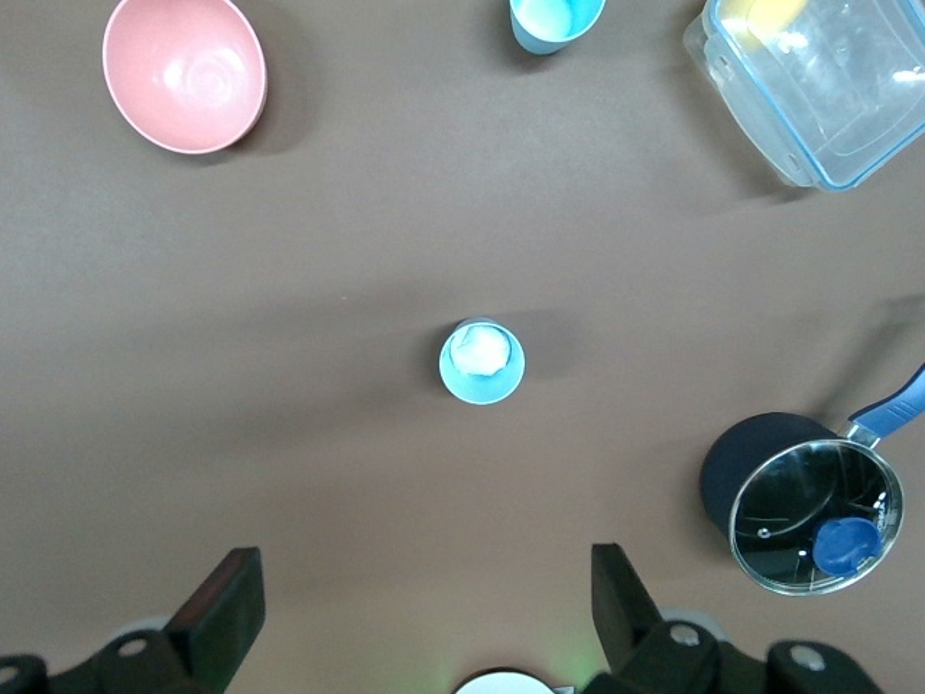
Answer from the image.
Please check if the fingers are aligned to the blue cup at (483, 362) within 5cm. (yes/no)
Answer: Yes.
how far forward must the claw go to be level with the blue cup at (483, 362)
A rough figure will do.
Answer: 16in.
